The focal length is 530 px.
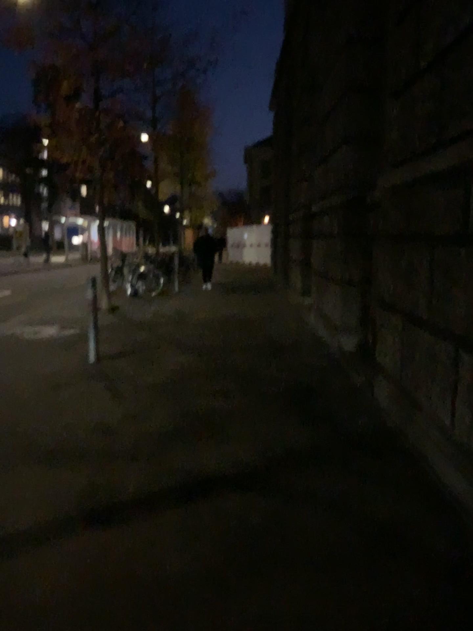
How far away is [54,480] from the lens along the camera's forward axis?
291cm

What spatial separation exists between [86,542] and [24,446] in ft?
4.34

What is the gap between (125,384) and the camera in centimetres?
477

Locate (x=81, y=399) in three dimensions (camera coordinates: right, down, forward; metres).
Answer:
(-1.27, 0.75, 4.35)

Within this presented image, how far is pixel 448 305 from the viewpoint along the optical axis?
9.51 ft

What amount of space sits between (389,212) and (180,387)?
2.28 metres

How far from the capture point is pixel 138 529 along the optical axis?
7.87 feet

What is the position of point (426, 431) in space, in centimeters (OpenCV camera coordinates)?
(112, 72, 312)

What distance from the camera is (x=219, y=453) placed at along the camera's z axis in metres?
3.23

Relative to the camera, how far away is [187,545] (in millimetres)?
2281

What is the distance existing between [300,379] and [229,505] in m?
2.33

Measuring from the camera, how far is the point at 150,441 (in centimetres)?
342

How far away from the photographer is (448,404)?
9.39 ft

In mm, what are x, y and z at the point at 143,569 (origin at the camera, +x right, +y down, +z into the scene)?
(-370, 1040, 2109)

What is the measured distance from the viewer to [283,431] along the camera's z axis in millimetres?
3594
